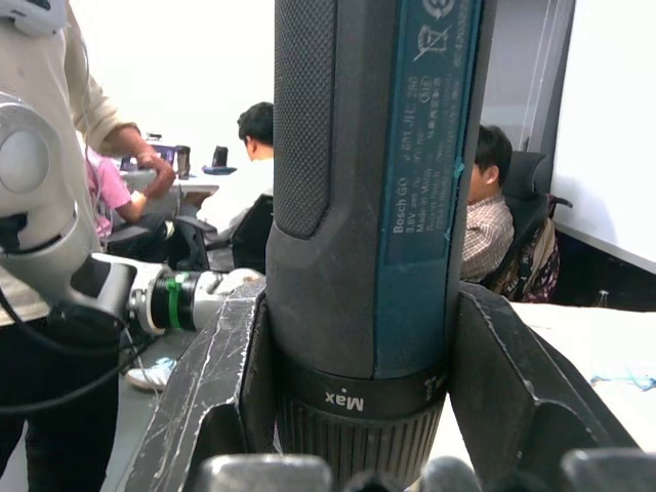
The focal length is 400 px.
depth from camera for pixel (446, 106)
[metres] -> 0.061
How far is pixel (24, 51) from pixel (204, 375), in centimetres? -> 67.1
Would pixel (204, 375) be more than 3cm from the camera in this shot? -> yes
